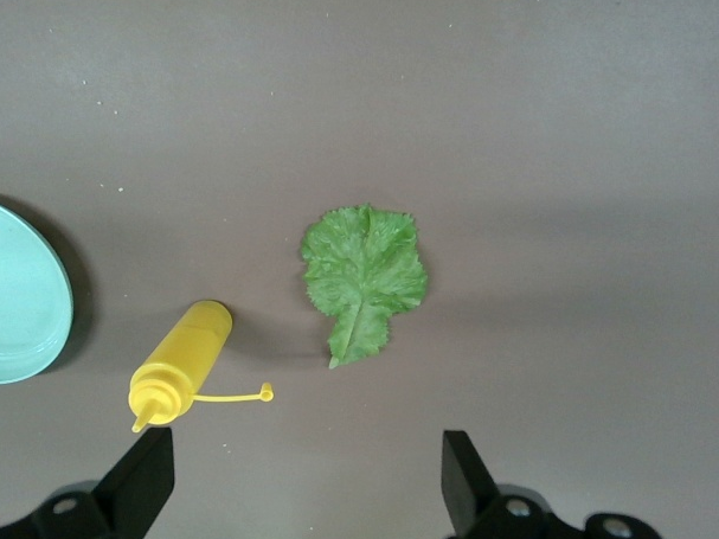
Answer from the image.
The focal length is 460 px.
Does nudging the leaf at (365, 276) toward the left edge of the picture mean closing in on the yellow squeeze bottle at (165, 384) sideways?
yes
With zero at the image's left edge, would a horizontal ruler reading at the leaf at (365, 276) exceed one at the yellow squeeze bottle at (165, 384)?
yes
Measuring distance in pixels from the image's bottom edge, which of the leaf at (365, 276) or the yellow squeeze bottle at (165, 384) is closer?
the yellow squeeze bottle
